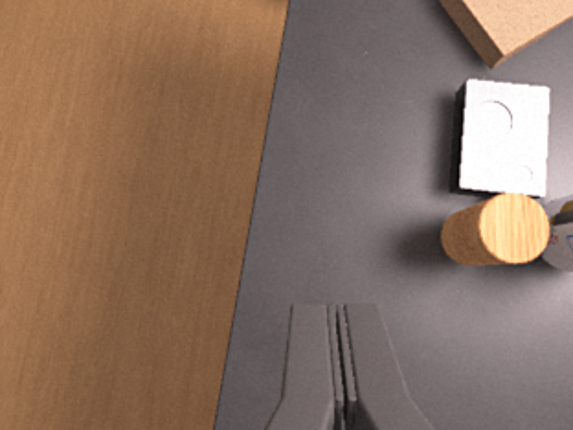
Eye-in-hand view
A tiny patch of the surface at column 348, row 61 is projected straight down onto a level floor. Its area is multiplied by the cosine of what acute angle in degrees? 0°
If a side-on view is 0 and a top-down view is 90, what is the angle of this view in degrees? 82°
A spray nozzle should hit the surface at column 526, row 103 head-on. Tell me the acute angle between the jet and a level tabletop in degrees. 90°
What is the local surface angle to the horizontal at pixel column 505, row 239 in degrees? 0°
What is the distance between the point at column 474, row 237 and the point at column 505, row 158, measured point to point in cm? 10cm
